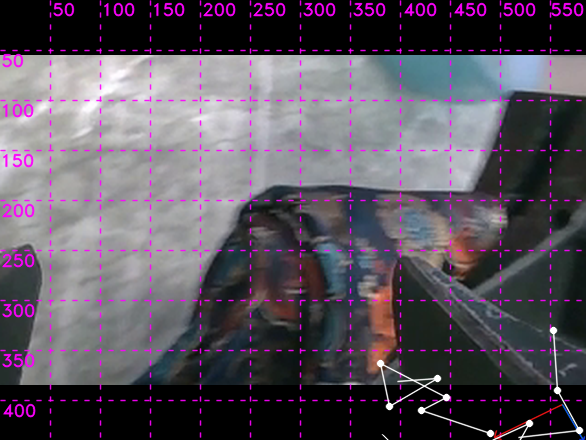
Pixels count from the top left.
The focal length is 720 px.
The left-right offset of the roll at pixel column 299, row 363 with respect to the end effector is 20 mm right.
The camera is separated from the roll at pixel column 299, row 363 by 169 mm.
